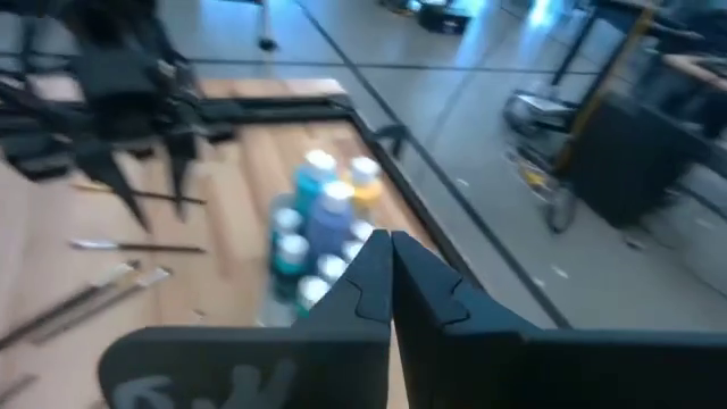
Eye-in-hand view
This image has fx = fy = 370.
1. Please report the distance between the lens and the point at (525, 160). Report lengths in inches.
around 97.9 in
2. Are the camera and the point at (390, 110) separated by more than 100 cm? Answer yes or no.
yes
